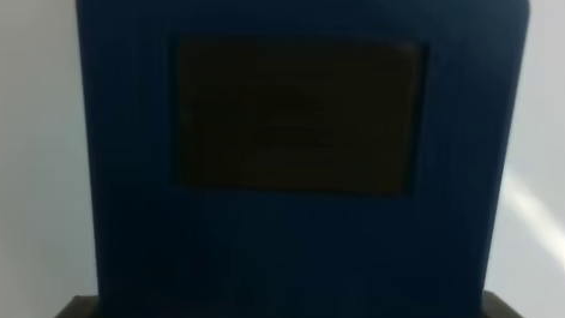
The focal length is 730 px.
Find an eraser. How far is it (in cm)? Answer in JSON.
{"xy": [298, 205], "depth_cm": 9.4}
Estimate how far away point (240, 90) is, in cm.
9.0
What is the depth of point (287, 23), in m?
0.086
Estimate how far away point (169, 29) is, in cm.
8.8
